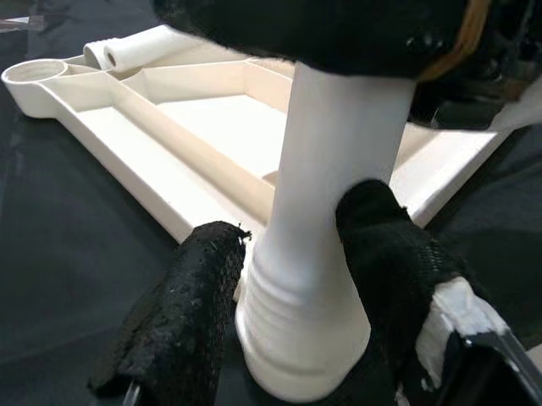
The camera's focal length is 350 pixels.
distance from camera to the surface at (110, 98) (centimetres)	33.9
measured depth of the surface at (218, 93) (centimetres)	37.0
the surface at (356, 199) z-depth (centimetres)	9.0
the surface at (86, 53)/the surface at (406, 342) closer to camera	surface at (406, 342)
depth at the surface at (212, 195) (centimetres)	23.7
